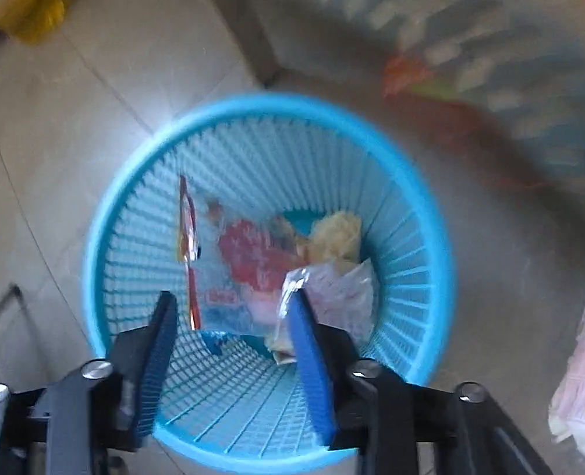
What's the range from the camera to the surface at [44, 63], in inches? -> 24 inches
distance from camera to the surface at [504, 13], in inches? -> 3 inches
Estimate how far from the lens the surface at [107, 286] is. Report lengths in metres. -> 0.23 metres
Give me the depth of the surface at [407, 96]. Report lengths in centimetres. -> 41 centimetres
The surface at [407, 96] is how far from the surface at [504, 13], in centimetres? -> 35 centimetres
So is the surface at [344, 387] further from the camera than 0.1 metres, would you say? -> nope
